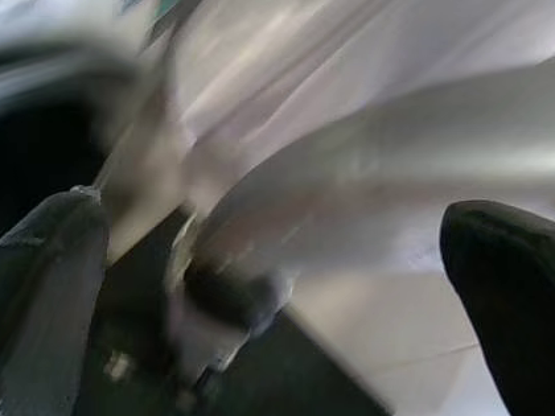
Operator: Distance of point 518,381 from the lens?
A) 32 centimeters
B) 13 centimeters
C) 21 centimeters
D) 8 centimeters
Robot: D) 8 centimeters
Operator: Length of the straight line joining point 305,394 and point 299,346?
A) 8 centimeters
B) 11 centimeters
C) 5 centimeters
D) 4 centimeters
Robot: A) 8 centimeters
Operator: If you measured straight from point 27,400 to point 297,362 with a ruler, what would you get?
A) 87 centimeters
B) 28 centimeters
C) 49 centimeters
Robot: A) 87 centimeters
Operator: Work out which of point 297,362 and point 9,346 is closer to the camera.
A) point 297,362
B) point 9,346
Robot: B) point 9,346
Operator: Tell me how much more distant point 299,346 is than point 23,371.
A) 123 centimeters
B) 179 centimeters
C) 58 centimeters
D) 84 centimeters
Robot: D) 84 centimeters
